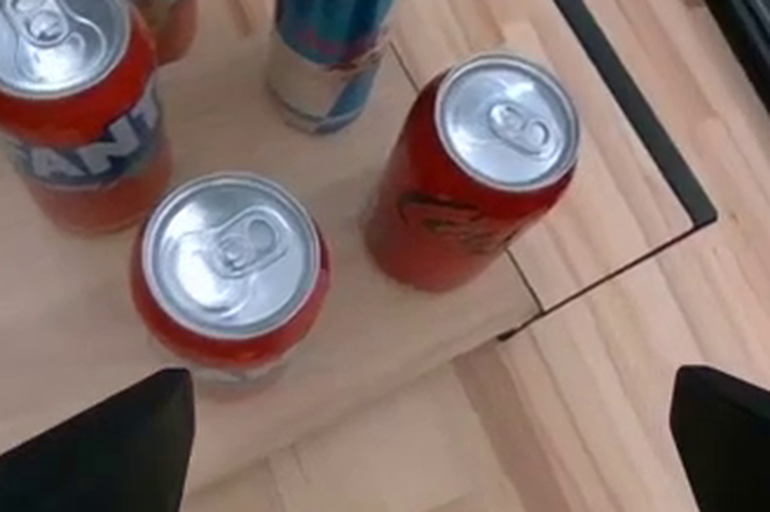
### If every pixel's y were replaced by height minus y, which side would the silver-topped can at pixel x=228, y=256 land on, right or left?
Left

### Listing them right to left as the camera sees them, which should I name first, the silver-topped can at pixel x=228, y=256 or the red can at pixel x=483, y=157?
The red can

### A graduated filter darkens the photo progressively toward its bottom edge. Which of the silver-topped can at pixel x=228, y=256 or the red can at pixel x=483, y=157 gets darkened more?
The silver-topped can

